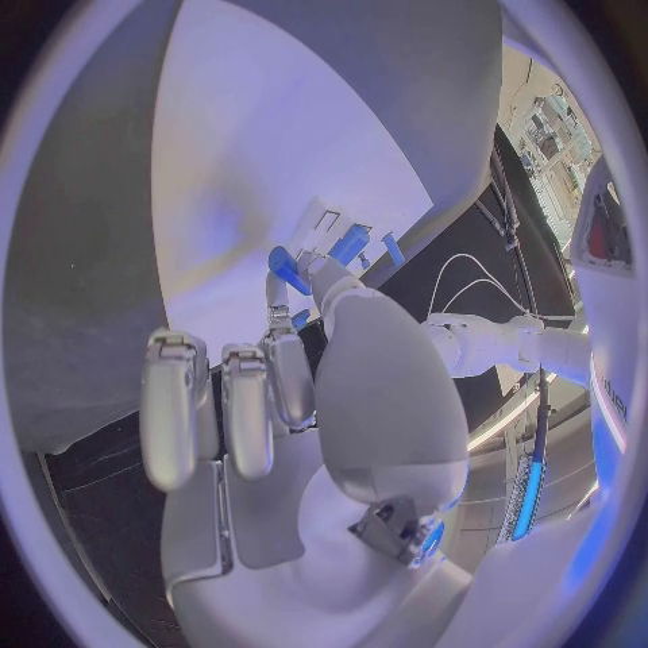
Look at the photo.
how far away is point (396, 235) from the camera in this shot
30.3 cm.
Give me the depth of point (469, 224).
51.3 cm.
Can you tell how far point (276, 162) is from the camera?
8.5 cm.
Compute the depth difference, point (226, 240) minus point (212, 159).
4.7 cm.
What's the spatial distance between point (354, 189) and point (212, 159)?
11.6 cm.
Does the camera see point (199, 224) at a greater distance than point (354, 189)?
No.
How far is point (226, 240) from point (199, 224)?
2.5 cm.
